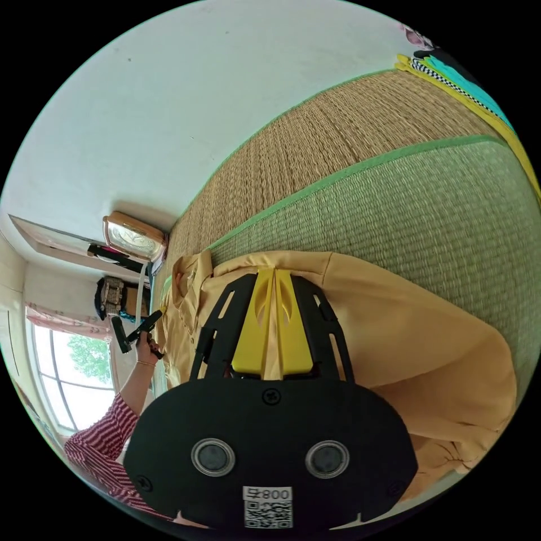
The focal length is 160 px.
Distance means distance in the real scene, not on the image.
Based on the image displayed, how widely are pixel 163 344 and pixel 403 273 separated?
0.692 meters

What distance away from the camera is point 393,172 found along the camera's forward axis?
10.8 cm

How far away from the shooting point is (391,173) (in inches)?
4.29

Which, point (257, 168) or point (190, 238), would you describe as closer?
point (257, 168)

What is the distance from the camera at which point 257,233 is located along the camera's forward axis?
8.76 inches

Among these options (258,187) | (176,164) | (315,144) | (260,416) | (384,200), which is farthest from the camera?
(176,164)

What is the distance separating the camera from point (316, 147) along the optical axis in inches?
6.88

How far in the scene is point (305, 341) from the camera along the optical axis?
0.228ft

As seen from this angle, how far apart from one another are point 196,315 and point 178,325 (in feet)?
0.513

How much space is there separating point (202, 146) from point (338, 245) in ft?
1.451

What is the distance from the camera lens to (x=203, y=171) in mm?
401

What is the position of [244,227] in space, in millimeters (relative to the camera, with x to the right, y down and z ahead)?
(-41, -76, 246)

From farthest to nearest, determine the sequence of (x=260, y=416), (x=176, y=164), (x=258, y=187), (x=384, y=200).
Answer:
(x=176, y=164) > (x=258, y=187) > (x=384, y=200) > (x=260, y=416)

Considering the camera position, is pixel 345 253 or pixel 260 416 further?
pixel 345 253

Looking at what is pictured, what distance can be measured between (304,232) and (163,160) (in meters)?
0.495

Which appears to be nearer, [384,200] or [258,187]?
[384,200]

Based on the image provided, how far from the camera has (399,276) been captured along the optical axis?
0.098 meters

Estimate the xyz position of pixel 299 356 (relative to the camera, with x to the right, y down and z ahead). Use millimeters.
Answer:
(13, 36, 63)

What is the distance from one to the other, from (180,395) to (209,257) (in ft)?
0.866

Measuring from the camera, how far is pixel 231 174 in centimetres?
32.2

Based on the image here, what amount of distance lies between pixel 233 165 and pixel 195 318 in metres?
0.363

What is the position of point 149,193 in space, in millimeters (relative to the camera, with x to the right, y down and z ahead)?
(-452, -306, 438)

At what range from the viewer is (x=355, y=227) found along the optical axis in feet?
0.433
